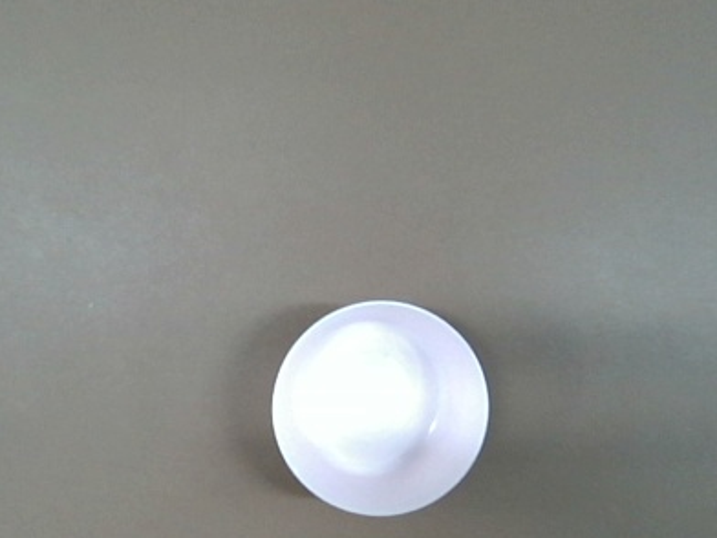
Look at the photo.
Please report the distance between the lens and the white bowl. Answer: 0.434 metres
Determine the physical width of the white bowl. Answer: 0.126 metres
